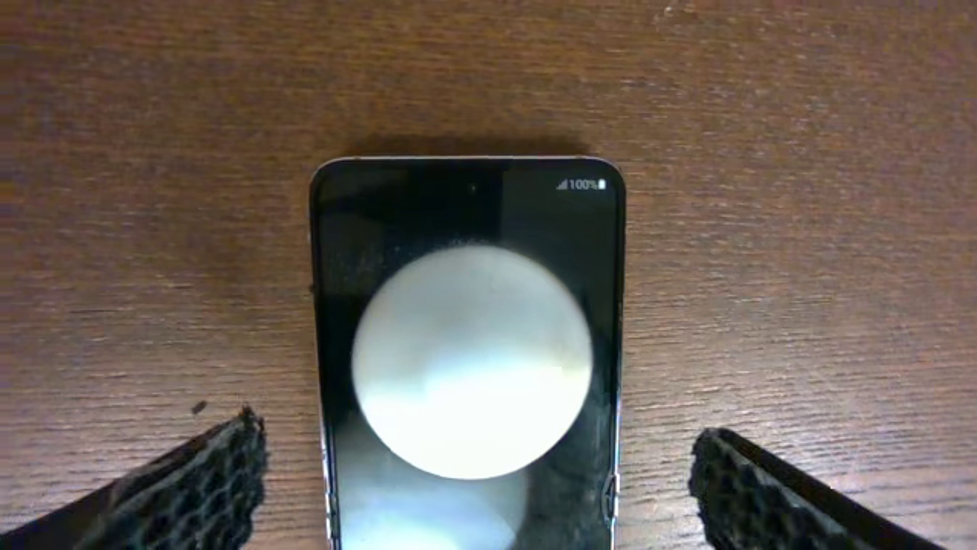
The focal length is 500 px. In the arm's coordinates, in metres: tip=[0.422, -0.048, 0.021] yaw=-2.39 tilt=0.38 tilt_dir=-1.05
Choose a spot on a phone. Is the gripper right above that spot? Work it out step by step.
Phone: at (475, 482)
Going straight down, the gripper lands at: (476, 410)
Offset right in the image ≈ 0.001 m
Offset up in the image ≈ -0.020 m
Image right, in the arm's axes = (cos(yaw), sin(yaw)) = (cos(-2.39), sin(-2.39)) = (-0.731, -0.683)
Image up, in the arm's axes = (-sin(yaw), cos(yaw)) = (0.683, -0.731)
Move = offset right × image right + offset up × image up = 0.001 × (-0.731, -0.683) + (-0.020) × (0.683, -0.731) = (-0.014, 0.014) m
Goal = tip + move = (0.422, -0.048) + (-0.014, 0.014) = (0.408, -0.034) m
Distance to move = √((-0.014)² + 0.014²) = 0.01980 m
Lined up (within 0.02 m)? 0.01980 < 0.02, so yes
